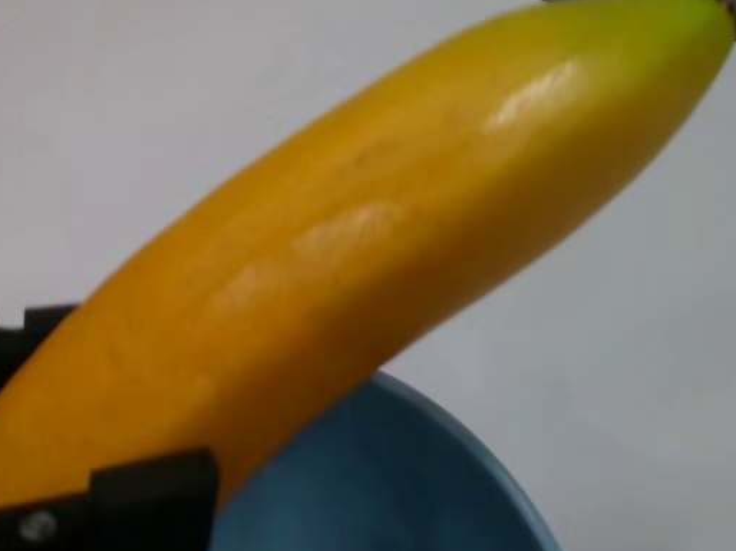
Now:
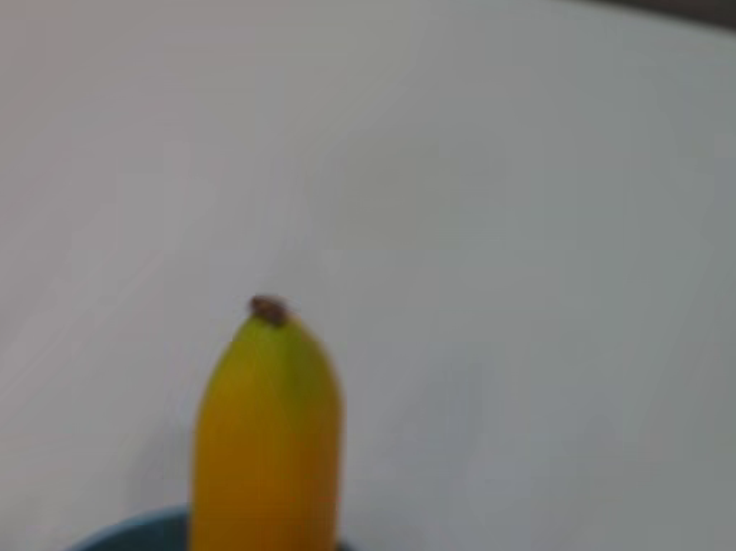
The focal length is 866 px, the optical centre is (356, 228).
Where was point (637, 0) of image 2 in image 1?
out of view
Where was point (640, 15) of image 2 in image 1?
out of view
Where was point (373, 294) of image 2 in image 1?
[587, 327]
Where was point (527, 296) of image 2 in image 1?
out of view
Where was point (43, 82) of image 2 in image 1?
[229, 100]
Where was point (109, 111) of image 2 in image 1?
[295, 129]
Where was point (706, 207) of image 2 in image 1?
out of view
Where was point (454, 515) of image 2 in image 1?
out of view
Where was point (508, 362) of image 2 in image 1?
out of view
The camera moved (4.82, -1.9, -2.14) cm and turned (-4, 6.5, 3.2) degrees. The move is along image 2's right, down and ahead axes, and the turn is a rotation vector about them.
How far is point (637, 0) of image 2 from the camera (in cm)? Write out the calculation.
In image 1: out of view, so can't triangulate
Depth by eye ≈ 51.3 cm
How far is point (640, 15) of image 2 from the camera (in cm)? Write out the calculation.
In image 1: out of view, so can't triangulate
Depth by eye ≈ 51.1 cm
